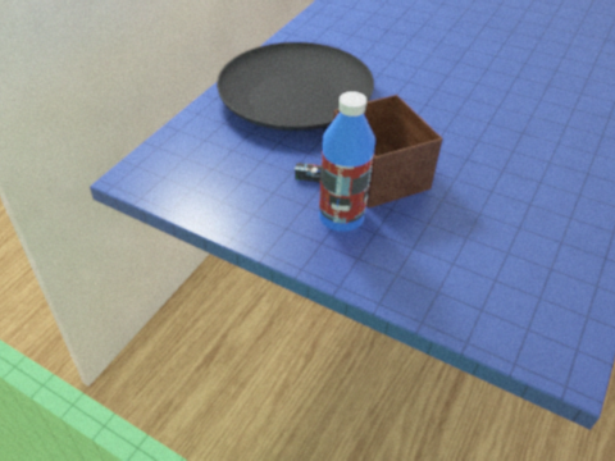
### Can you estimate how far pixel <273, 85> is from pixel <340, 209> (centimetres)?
37 centimeters

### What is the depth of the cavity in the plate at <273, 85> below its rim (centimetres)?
3 centimeters

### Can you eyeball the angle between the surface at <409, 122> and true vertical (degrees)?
0 degrees

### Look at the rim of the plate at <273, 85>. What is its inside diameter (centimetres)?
26 centimeters

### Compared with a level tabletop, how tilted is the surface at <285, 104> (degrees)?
0 degrees

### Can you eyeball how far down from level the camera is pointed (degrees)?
45 degrees

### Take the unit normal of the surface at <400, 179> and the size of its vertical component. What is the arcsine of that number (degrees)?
0 degrees

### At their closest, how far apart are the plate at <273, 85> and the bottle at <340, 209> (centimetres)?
13 centimeters

